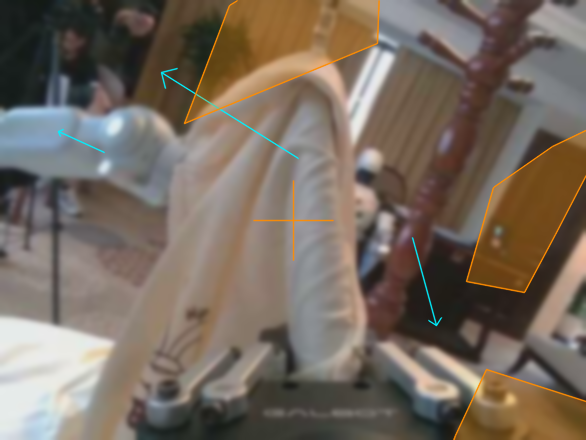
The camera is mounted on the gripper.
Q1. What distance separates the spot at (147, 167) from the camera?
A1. Roughly 0.61 metres.

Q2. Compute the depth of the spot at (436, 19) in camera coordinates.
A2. About 4.32 metres.

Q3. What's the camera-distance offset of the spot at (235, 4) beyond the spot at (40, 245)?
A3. It's 2.23 metres farther away.

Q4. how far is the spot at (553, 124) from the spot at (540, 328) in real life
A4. The distance is about 2.08 metres.

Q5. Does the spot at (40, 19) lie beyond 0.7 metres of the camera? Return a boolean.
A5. True

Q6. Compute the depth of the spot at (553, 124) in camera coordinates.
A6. About 4.67 metres.

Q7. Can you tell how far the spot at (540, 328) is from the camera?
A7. It's roughly 5.03 metres from the lens.

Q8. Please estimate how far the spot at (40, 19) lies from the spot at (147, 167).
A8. My estimate is 1.42 metres.

